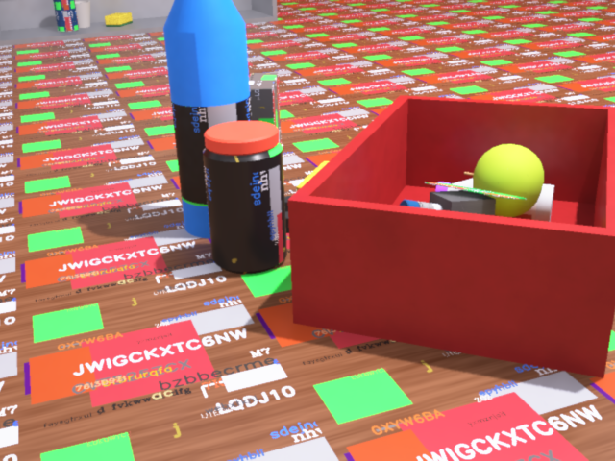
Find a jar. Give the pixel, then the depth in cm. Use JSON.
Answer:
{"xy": [245, 196], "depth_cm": 70.3}

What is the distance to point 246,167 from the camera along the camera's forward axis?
0.69 meters

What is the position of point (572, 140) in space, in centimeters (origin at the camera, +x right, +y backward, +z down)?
(31.3, -86.1, -10.6)

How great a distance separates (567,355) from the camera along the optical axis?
0.57m

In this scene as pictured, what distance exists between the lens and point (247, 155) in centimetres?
69.2

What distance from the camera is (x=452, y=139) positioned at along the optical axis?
91.2cm

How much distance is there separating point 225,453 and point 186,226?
0.39m

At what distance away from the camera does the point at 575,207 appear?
872mm

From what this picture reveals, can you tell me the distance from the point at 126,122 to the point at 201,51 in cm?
61.4

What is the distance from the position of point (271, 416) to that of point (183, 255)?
29.9 cm

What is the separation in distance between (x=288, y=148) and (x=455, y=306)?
1.968 feet

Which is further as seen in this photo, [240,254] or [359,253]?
[240,254]

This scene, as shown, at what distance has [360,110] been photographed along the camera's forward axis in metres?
1.33

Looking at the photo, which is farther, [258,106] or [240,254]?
[258,106]

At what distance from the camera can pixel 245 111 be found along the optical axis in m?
0.79

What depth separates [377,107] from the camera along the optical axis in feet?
4.44

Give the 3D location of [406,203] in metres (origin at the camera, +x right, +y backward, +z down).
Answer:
(0.092, -0.669, -0.025)
